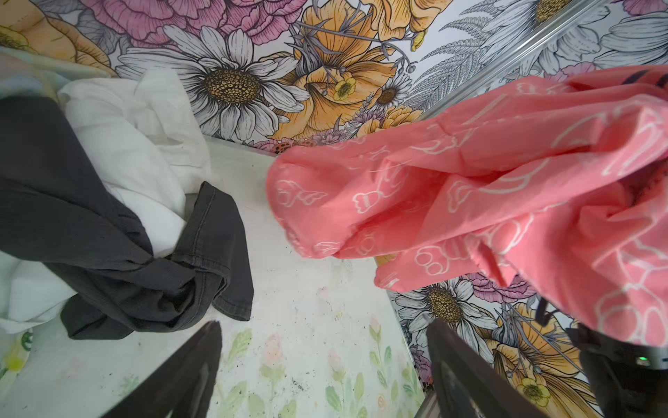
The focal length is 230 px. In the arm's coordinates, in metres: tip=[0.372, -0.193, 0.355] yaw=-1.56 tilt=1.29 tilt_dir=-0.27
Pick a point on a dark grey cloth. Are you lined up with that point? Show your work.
Dark grey cloth: at (66, 225)
Where the gripper would land if it went straight down: (129, 393)
Gap right in the picture ~ -0.118 m
Gap up in the picture ~ 0.090 m
Picture right, in the arm's axes = (cos(yaw), sin(yaw)) = (cos(-1.56), sin(-1.56)) = (0.011, -1.000)
Picture up, in the arm's axes = (-sin(yaw), cos(yaw)) = (1.000, 0.011)
Move = gap right * picture right + gap up * picture up = -0.118 * (0.011, -1.000) + 0.090 * (1.000, 0.011) = (0.089, 0.119) m
New position = tip + move = (0.372, -0.193) + (0.089, 0.119) = (0.461, -0.074) m
Distance to move = sqrt(0.089**2 + 0.119**2) = 0.149 m
Lined up (within 0.02 m)? 0.149 >= 0.02, so no
